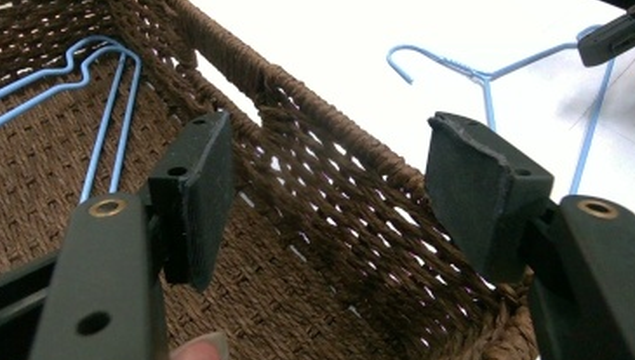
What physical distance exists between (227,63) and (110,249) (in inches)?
6.37

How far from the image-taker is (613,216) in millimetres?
71

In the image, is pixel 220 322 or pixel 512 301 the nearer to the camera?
pixel 512 301

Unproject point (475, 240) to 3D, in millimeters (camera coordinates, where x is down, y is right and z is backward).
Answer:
(15, 38, -92)

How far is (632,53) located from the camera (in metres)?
0.427

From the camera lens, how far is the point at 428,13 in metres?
0.448

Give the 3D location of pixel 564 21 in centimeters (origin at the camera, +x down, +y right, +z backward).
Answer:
(-19.2, 29.8, -45.9)

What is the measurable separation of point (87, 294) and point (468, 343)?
13.2 centimetres

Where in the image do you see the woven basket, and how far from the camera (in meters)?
(329, 166), 0.179 meters

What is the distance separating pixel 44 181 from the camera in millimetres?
255

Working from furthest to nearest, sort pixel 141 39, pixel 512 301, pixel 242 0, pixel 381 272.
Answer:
pixel 242 0 → pixel 141 39 → pixel 381 272 → pixel 512 301

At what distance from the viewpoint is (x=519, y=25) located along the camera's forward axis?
0.447m

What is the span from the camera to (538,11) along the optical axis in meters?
0.470

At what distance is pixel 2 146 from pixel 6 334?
27.9cm

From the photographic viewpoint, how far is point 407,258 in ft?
0.537

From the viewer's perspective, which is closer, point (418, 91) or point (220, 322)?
point (220, 322)

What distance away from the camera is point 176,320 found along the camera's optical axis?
209 mm

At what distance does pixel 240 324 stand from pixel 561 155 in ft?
0.956
